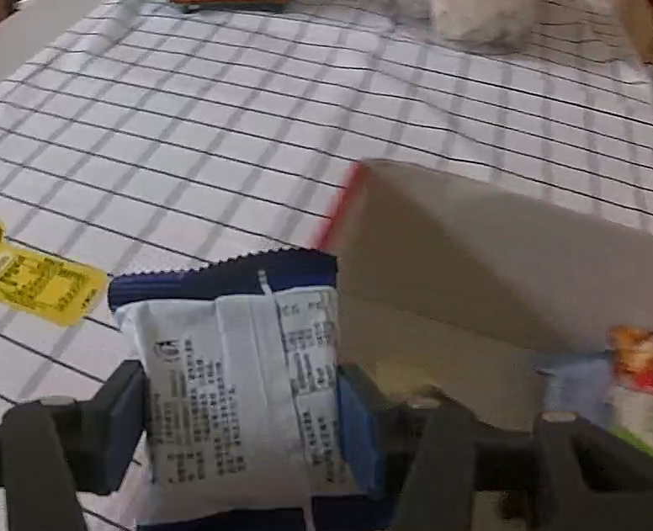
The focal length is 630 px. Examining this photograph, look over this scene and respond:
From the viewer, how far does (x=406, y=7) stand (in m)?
0.713

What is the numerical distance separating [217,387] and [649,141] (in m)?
0.610

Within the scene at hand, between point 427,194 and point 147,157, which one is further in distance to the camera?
point 147,157

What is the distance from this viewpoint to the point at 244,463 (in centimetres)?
12.8

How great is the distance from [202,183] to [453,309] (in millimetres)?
225

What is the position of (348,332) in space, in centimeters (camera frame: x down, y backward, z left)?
(4.3, -39.7, -1.4)

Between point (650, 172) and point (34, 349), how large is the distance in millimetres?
560

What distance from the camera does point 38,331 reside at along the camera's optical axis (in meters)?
0.375

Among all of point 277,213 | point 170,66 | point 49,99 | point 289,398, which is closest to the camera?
point 289,398

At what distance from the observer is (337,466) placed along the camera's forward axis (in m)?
0.131

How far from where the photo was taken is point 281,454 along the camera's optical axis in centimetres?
13.0

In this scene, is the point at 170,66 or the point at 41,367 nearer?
the point at 41,367

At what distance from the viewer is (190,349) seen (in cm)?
13.7

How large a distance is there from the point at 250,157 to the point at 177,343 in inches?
15.71

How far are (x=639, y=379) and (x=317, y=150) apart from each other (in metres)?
0.326

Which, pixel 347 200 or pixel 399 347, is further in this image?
pixel 399 347

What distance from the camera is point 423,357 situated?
0.389 m

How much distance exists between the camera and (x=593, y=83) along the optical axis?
665 millimetres

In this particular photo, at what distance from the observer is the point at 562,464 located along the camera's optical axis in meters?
0.078

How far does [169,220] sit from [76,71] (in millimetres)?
264

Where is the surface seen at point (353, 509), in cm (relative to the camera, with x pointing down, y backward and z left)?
(5.3, -12.9, -0.7)

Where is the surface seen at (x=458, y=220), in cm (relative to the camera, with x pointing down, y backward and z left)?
(-2.5, -35.5, -7.6)

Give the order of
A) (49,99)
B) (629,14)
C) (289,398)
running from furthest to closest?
(629,14), (49,99), (289,398)
